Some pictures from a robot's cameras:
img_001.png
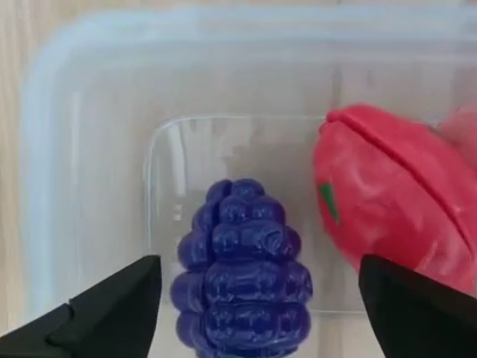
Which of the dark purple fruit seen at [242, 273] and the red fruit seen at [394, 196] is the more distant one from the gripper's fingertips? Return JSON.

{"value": "red fruit"}

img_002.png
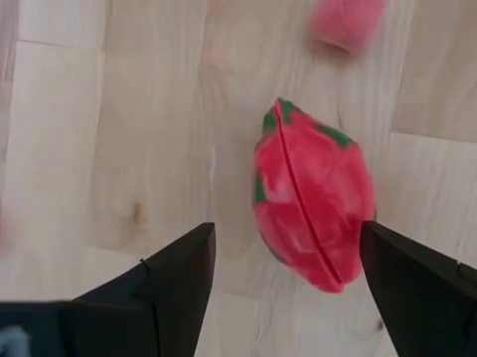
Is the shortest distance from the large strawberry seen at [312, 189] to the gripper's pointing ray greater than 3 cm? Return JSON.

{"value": false}

